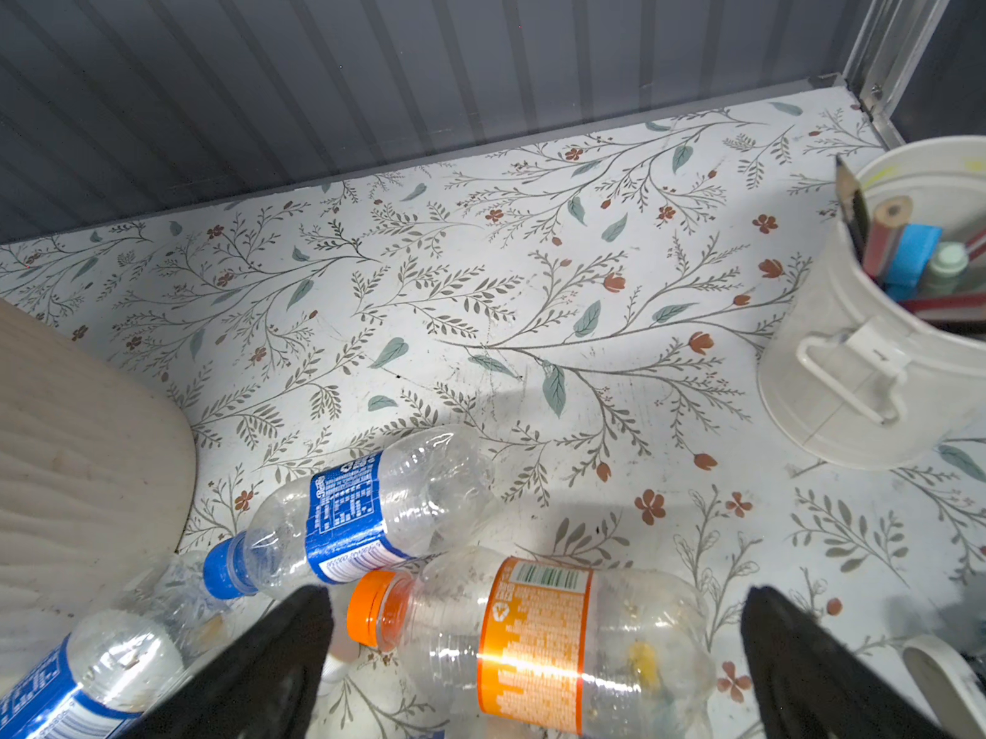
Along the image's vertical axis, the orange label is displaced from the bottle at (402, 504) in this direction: down.
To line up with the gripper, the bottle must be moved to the right in this image.
